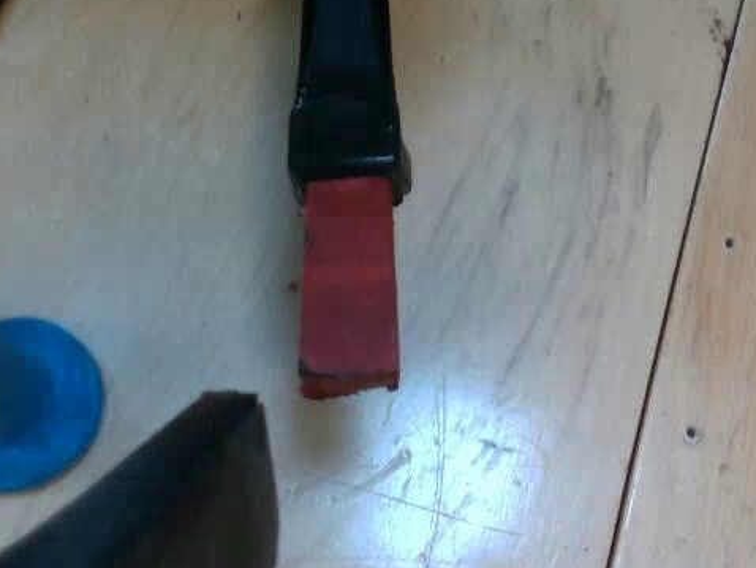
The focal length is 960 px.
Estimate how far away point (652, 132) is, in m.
0.355
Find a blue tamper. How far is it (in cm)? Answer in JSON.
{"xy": [35, 404], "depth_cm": 27.0}
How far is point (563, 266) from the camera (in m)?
0.332
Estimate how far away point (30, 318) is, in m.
0.287
